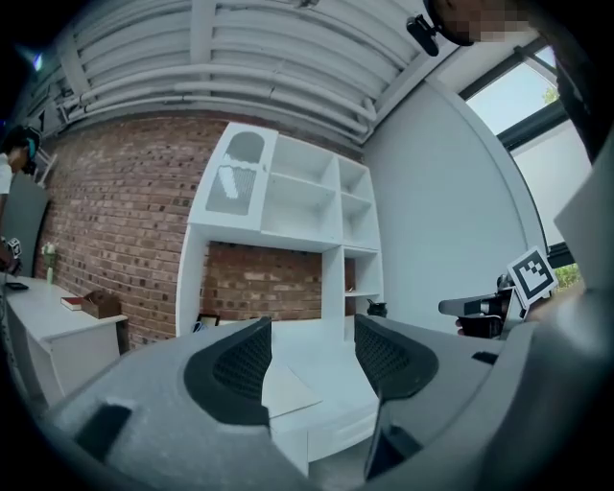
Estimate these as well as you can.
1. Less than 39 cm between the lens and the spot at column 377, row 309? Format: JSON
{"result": false}
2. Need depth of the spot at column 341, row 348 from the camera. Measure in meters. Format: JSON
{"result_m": 0.57}
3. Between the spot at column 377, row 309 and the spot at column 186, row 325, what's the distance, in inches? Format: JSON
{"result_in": 32}
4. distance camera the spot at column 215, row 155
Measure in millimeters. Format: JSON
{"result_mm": 548}
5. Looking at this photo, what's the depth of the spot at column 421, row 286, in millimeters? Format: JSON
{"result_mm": 827}
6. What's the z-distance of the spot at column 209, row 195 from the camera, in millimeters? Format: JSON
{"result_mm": 513}
